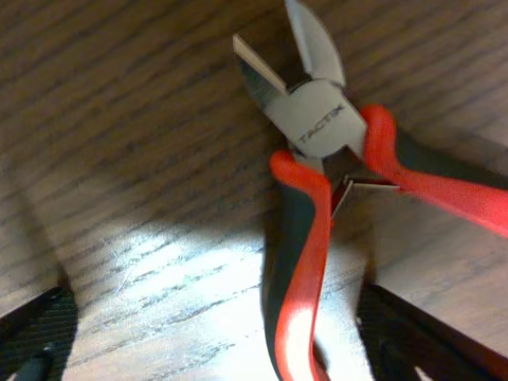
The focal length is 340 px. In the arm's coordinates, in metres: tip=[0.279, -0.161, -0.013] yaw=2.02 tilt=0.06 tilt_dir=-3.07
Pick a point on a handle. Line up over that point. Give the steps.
Handle: at (485, 197)
Spot straight below the gripper: (209, 313)
Gap right in the picture ≈ 0.055 m
Gap up in the picture ≈ 0.041 m
Picture right, in the arm's axes = (cos(yaw), sin(yaw)) = (cos(2.02), sin(2.02)) = (-0.434, 0.901)
Picture up, in the arm's axes = (-sin(yaw), cos(yaw)) = (-0.901, -0.434)
Move = gap right * picture right + gap up * picture up = 0.055 * (-0.434, 0.901) + 0.041 * (-0.901, -0.434) = (-0.061, 0.032) m
Target = tip + move = (0.279, -0.161) + (-0.061, 0.032) = (0.218, -0.129) m
Distance to move = sqrt((-0.061)^2 + 0.032^2) = 0.069 m
Lined up before the move (within 0.02 m)? 0.069 >= 0.02, so no
